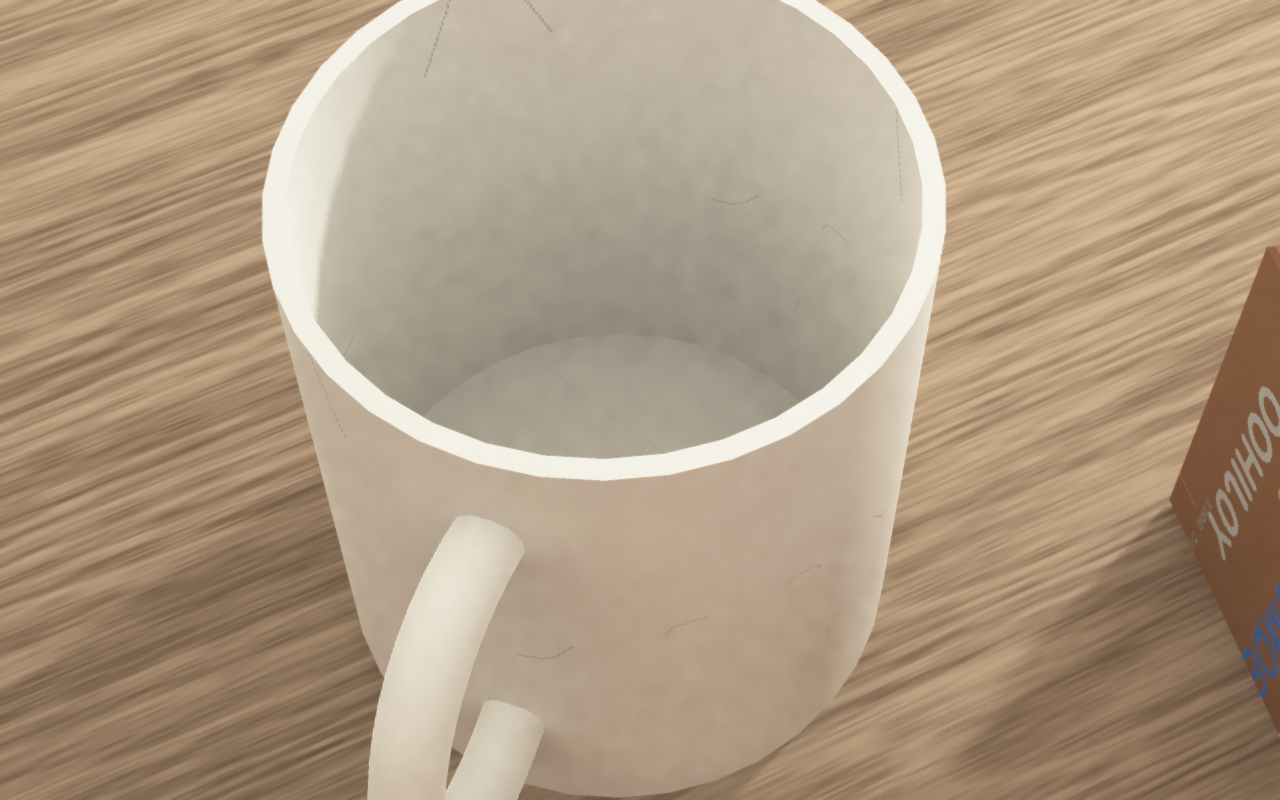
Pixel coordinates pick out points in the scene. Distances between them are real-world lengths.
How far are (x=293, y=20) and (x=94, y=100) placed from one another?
43 millimetres

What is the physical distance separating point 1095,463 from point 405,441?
151 millimetres

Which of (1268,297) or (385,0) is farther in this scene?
(385,0)

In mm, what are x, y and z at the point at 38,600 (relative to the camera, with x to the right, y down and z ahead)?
(-100, 33, 351)

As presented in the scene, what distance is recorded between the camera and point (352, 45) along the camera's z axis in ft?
0.952

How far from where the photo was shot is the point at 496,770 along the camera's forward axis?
0.304m

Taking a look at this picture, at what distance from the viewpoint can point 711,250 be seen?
34.9 centimetres

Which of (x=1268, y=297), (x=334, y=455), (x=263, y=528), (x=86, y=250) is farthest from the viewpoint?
(x=86, y=250)

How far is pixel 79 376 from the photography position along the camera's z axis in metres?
0.376

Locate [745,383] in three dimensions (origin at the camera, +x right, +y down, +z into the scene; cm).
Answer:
(1.8, -0.3, 36.9)

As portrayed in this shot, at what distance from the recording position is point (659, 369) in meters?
0.370

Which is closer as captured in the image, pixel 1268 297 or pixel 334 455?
pixel 334 455

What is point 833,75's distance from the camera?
0.297 meters

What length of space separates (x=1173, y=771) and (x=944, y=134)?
0.134 m

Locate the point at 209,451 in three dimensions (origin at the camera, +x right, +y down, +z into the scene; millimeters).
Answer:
(-75, 9, 367)

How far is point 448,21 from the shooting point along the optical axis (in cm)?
29.9

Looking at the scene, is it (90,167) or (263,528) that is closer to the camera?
(263,528)

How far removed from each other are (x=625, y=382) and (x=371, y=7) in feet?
0.354

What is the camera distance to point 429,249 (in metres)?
0.334

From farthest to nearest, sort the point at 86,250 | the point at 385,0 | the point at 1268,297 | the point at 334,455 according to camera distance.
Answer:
the point at 385,0 → the point at 86,250 → the point at 1268,297 → the point at 334,455

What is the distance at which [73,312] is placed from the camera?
38.4 centimetres

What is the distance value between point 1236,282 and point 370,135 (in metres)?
0.170
